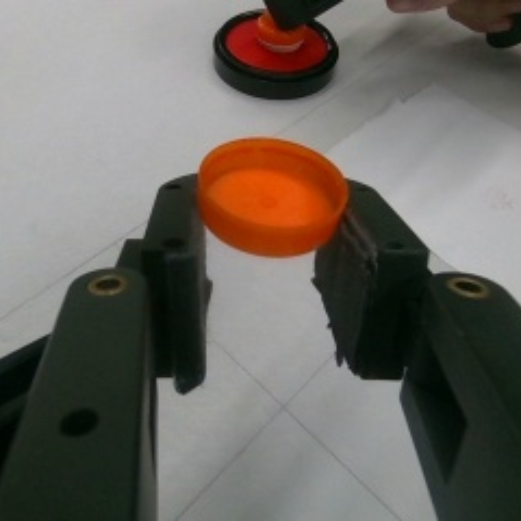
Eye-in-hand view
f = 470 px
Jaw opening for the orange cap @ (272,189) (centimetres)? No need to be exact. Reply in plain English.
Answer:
Edge to edge, the orange cap @ (272,189) spans 3cm.
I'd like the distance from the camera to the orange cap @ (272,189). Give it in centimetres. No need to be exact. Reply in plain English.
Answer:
The orange cap @ (272,189) lies at roughly 11cm from the camera.
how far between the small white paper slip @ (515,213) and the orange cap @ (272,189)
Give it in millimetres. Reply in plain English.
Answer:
In the real scene, the small white paper slip @ (515,213) and the orange cap @ (272,189) are separated by 155mm, point to point.
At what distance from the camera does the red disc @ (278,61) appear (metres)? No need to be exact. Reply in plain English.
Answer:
Relative to the camera, the red disc @ (278,61) sits at a depth of 0.25m.
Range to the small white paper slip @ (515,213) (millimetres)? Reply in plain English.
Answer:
Along the camera's viewing axis, the small white paper slip @ (515,213) is 212mm out.
